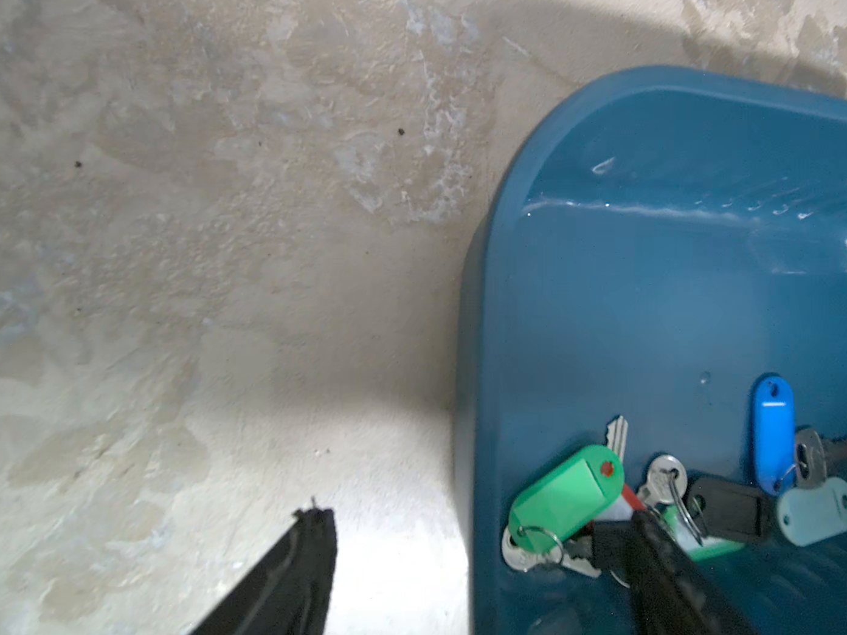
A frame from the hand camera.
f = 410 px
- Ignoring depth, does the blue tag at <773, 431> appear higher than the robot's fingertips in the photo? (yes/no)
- yes
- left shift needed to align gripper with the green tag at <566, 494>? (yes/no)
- no
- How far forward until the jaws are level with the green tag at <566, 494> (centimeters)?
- 4.1cm
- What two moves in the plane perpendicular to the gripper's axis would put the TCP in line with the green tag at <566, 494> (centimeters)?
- right: 3.1cm and down: 3.9cm
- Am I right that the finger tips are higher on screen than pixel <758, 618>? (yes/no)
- yes
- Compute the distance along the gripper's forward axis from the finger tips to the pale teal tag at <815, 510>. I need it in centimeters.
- 6.1cm
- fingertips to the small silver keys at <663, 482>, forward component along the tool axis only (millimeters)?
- 54mm
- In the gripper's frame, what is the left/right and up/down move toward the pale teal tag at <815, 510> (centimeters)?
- right: 15.0cm and down: 7.4cm
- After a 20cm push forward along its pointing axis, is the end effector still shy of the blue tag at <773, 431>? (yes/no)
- no
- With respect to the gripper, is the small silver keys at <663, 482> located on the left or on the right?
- right
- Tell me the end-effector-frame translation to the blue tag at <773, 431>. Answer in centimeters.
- right: 12.8cm, down: 4.1cm and forward: 7.2cm
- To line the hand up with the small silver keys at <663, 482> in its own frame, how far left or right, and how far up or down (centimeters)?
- right: 7.4cm and down: 4.9cm
